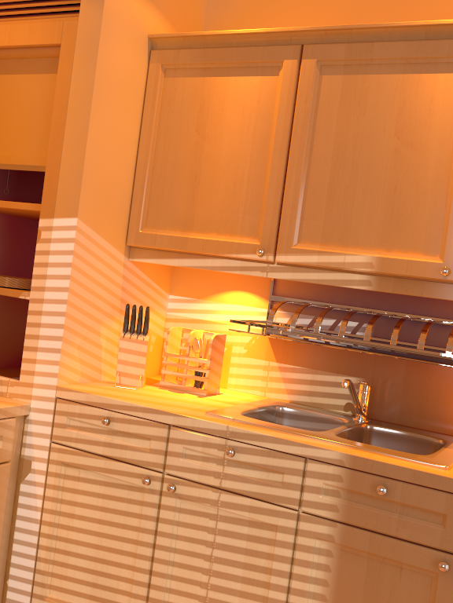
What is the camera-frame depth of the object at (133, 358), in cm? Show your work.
Opposite edges: (135, 335), (129, 388)
True size across the view ≈ 19.0 cm
Size in the image = sqrt((135 - 129)^2 + (388 - 335)^2) = 53 px
Focal length ≈ 700 px
Depth = focal length * true size / size in the image = 700 * 19.0 / 53 = 250.9 cm
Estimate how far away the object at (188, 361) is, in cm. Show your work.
Opposite edges: (203, 330), (193, 394)
True size across the view ≈ 24.0 cm
Size in the image = sqrt((203 - 193)^2 + (394 - 330)^2) = 65 px
Depth = focal length * true size / size in the image = 700 * 24.0 / 65 = 258.5 cm
